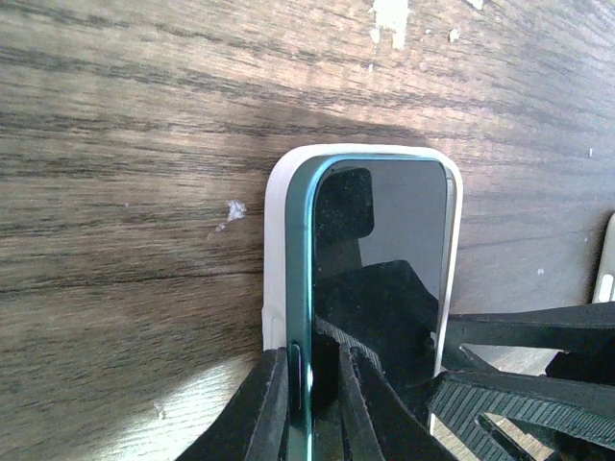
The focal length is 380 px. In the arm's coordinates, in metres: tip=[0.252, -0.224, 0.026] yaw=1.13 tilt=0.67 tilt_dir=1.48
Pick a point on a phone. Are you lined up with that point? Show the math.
Phone: at (361, 216)
Going straight down, the gripper lands at: (274, 341)
Offset right in the picture ≈ 0.014 m
Offset up in the picture ≈ 0.039 m
Picture right, in the arm's axes = (cos(yaw), sin(yaw)) = (cos(1.13), sin(1.13)) = (0.427, 0.904)
Picture up, in the arm's axes = (-sin(yaw), cos(yaw)) = (-0.904, 0.427)
Move = offset right · picture right + offset up · picture up = 0.014 · (0.427, 0.904) + 0.039 · (-0.904, 0.427) = (-0.029, 0.029) m
New position = tip + move = (0.252, -0.224) + (-0.029, 0.029) = (0.223, -0.195) m
Distance to move = √((-0.029)² + 0.029²) = 0.041 m
Lined up (within 0.02 m)? 0.041 ≥ 0.02, so no
